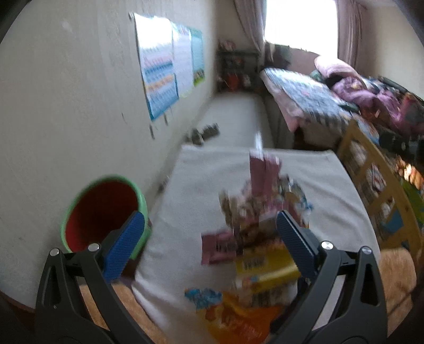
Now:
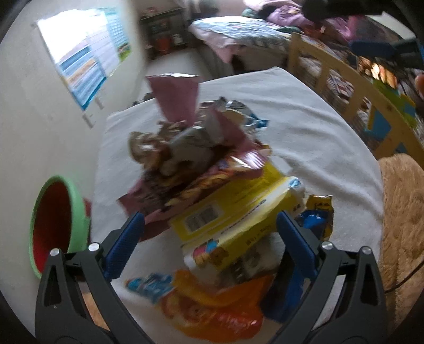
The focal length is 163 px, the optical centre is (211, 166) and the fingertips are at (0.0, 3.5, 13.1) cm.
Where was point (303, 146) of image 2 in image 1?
[330, 230]
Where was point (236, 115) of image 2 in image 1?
[294, 197]
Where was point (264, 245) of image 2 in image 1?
[285, 289]
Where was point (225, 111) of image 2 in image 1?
[289, 192]
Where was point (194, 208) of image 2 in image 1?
[252, 256]
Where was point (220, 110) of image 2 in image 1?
[286, 189]
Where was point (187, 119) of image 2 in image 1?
[266, 195]
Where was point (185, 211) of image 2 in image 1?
[246, 256]
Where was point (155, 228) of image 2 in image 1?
[223, 261]
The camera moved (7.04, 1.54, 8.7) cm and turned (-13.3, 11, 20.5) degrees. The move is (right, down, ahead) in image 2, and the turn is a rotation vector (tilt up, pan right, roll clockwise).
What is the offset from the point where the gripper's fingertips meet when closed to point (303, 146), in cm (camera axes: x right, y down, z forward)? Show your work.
Same point in image 1: (330, 230)
Lens distortion: too large to triangulate
Depth by eye ≈ 23.9 cm
Right of the camera ≈ 15.4 cm
Down from the camera ≈ -3.3 cm
From the fingertips = (right, down, depth) - fingertips = (15.4, -3.3, 23.9) - (0.0, 3.5, 13.1) = (15.4, -6.8, 10.8) cm
Between the fingers? no
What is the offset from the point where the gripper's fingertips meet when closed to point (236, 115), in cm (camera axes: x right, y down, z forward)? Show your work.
Same point in image 1: (294, 197)
Lens distortion: too large to triangulate
Depth by eye ≈ 24.7 cm
Right of the camera ≈ 4.0 cm
Down from the camera ≈ -8.0 cm
From the fingertips = (right, down, depth) - fingertips = (4.0, -8.0, 24.7) - (0.0, 3.5, 13.1) = (4.0, -11.5, 11.6) cm
Between the fingers? no
